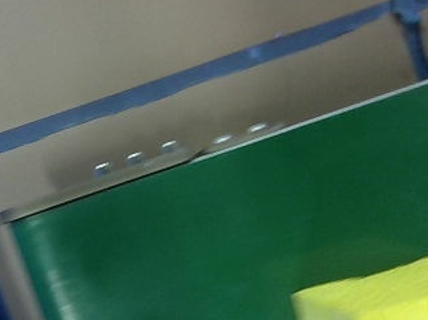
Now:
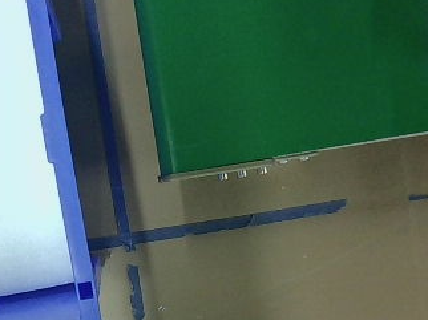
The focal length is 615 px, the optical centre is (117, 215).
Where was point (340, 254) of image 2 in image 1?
out of view
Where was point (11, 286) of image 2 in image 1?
out of view
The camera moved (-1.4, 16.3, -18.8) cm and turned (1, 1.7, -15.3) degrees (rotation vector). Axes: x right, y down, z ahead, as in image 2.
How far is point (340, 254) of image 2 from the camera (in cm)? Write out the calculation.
In image 1: out of view, so can't triangulate
Depth by eye: about 50.4 cm
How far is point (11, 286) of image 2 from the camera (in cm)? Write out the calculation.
In image 1: out of view, so can't triangulate
Depth by eye: about 47.6 cm
